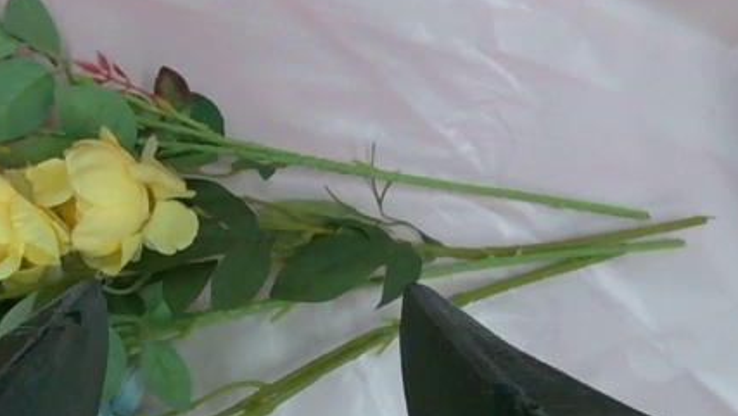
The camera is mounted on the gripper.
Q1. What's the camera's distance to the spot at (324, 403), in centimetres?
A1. 36.0 cm

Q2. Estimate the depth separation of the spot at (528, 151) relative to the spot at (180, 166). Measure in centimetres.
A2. 10.2 cm

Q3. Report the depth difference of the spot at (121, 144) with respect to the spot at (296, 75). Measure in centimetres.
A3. -8.6 cm

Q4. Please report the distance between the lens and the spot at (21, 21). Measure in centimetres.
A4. 30.3 cm

